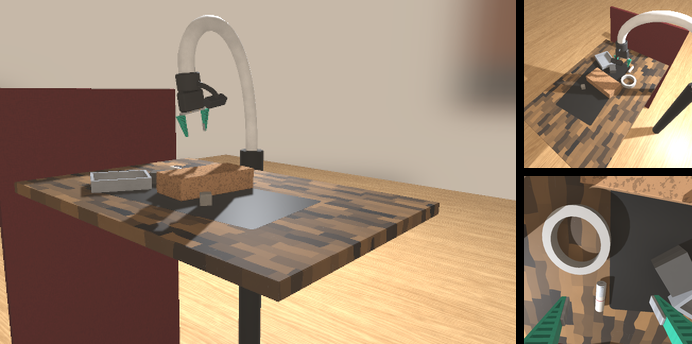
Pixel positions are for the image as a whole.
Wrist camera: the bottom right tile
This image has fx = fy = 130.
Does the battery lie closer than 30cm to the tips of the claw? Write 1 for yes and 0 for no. 1
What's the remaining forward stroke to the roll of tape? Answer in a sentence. In the gripper's forward direction, the gap from the tips to the roll of tape measures 12.6cm.
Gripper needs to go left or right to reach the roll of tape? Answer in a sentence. To grasp the roll of tape, the jaws have to slide left.
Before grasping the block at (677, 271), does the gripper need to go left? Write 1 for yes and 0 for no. 0
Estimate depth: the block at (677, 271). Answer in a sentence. The distance from the camera to the block at (677, 271) is 18.2cm.
